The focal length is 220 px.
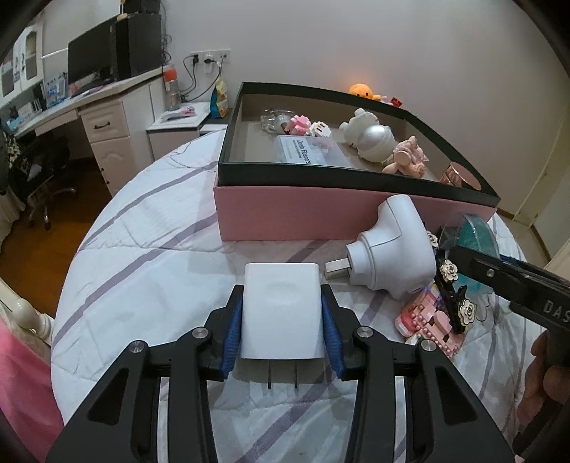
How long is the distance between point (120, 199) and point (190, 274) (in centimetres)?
11.4

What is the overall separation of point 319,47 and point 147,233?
131.4 cm

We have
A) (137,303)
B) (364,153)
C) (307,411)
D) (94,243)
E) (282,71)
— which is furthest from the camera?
(282,71)

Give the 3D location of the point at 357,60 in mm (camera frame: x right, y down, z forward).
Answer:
(452, -1002, 913)

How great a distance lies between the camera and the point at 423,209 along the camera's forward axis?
14.0cm

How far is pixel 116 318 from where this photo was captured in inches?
3.83

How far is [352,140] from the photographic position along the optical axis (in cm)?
23.7

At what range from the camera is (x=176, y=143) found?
0.972 metres

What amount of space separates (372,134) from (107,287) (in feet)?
0.924

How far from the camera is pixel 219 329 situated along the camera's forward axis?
7.9cm

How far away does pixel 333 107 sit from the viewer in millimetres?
289

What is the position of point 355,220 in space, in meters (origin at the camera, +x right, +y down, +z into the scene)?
(0.051, -0.009, 0.143)

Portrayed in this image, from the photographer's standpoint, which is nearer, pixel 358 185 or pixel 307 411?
pixel 307 411

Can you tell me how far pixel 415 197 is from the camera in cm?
13.0

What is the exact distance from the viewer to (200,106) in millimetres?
1064

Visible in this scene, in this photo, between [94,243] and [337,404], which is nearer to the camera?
[337,404]

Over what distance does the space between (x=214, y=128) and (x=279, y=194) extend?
3.345 ft

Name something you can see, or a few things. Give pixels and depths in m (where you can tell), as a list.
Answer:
- flat white charger (283, 311): 0.095 m
- clear pack (310, 151)
- pink box (285, 210): 0.131 m
- white plug adapter (392, 249): 0.107 m
